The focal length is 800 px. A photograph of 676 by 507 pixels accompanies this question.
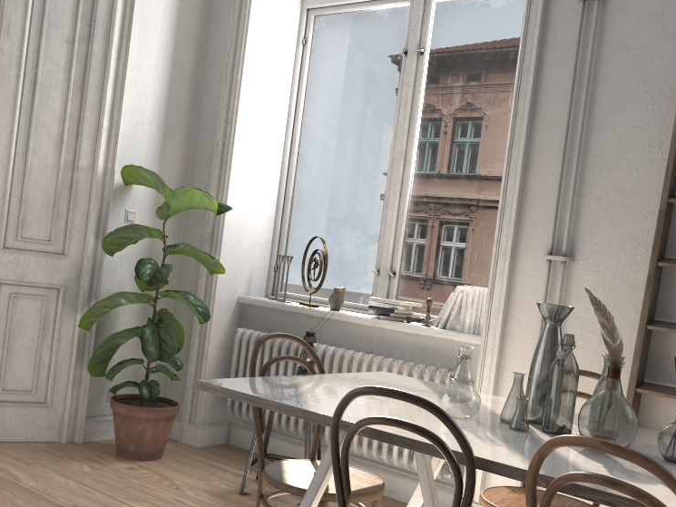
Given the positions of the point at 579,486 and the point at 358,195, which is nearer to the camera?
the point at 579,486

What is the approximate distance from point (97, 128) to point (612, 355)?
326cm

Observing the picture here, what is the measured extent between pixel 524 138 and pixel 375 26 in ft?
5.34

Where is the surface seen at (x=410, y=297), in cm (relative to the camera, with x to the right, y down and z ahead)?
(42, 25, 466)

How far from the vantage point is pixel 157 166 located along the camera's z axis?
4.90 metres

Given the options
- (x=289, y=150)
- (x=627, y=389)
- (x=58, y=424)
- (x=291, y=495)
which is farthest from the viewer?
(x=289, y=150)

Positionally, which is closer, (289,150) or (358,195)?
(358,195)

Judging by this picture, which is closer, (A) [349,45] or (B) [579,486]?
(B) [579,486]

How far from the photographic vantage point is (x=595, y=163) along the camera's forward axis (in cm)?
358

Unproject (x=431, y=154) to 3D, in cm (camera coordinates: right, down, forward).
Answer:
(53, -56, 466)

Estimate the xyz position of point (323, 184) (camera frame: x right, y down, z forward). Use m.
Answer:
(-0.09, -0.44, 5.11)

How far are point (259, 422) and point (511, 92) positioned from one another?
8.04 feet

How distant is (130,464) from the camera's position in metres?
4.25

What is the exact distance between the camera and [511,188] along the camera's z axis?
380 centimetres

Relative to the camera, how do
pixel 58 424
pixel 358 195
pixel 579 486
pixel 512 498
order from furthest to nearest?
1. pixel 358 195
2. pixel 58 424
3. pixel 512 498
4. pixel 579 486

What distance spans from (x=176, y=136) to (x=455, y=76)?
1.73m

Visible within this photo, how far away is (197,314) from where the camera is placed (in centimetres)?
447

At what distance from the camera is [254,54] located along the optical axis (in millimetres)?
4974

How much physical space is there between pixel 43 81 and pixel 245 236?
1.50 m

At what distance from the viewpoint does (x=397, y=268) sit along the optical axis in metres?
4.71

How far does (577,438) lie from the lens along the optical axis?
1.65 m

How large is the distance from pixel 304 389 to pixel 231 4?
3.15 meters

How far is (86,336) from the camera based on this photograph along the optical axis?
15.0 ft
